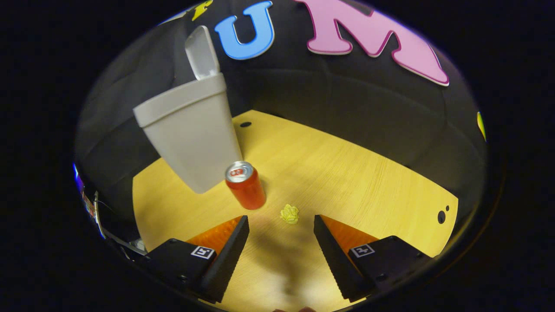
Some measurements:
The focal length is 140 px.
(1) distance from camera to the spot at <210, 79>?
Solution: 18.7 centimeters
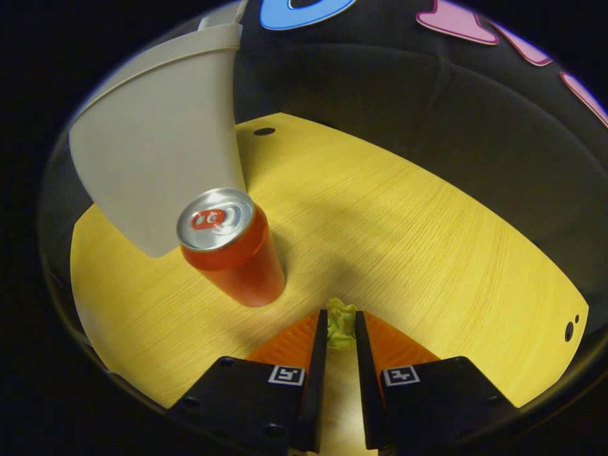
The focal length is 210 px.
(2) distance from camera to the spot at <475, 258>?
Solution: 19.7 centimeters
